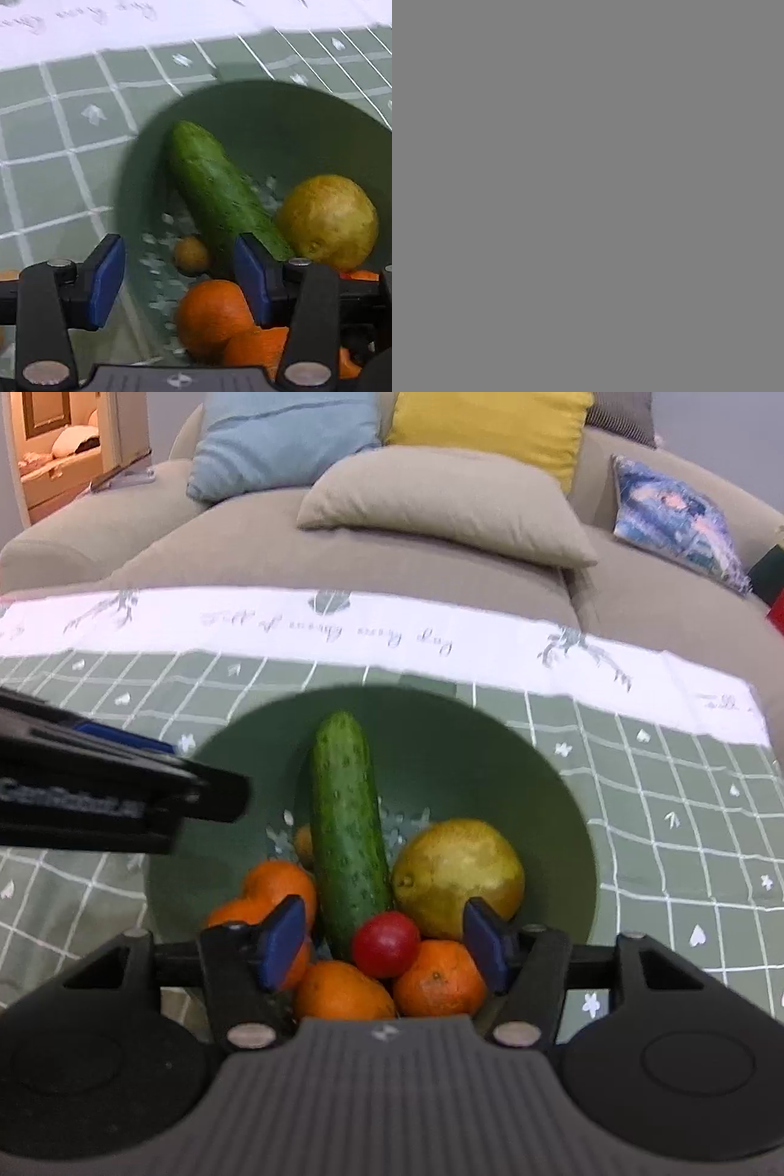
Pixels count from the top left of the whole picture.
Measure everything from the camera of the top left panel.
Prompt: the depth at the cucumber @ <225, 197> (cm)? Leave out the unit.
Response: 23.2

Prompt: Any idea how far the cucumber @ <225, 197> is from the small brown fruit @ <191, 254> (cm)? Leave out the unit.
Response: 4.5

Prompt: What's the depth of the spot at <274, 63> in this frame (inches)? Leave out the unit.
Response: 15.6

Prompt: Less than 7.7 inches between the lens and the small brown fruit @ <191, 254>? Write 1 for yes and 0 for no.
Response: 0

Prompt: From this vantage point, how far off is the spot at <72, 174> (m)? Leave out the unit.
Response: 0.285

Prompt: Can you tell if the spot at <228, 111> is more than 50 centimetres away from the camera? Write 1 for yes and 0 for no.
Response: 0

